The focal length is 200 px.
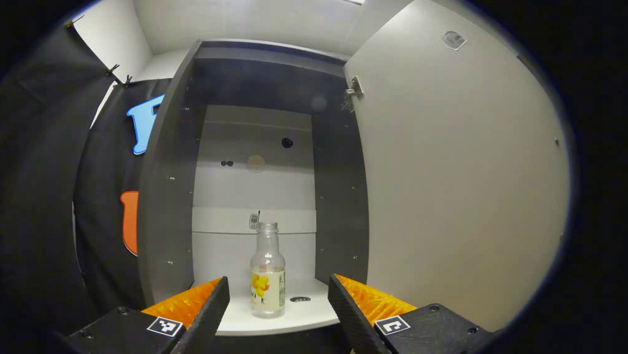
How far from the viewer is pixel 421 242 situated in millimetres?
216

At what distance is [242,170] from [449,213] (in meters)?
0.465

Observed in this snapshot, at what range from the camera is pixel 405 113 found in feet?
0.844

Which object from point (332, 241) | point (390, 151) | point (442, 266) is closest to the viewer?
point (442, 266)

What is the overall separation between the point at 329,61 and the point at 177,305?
20.76 inches

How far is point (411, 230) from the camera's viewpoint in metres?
0.235

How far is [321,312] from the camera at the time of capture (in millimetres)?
282

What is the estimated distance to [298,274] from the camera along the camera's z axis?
1.576 ft

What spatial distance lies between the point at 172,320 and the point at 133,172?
77.7 centimetres

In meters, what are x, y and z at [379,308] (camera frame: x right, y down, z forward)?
(0.042, 0.084, 0.087)

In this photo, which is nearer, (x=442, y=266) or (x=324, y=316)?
(x=442, y=266)

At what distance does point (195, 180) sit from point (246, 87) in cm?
30.1

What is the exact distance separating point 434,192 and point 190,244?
0.492 meters

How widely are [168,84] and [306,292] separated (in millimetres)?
1119

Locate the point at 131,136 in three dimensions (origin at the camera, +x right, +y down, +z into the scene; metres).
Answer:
(-0.739, -0.214, 0.550)

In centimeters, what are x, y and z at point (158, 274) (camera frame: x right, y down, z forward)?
(-21.0, 15.3, 17.9)

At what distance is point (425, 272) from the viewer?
19.6 cm

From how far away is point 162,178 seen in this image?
230mm

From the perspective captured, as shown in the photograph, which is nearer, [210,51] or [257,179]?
[210,51]

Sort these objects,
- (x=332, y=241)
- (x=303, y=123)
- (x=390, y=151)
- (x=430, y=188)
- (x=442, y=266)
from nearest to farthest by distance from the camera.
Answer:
(x=442, y=266), (x=430, y=188), (x=390, y=151), (x=332, y=241), (x=303, y=123)

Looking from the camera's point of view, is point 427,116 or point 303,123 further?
point 303,123

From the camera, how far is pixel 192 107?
1.131 ft

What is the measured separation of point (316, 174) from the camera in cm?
55.0
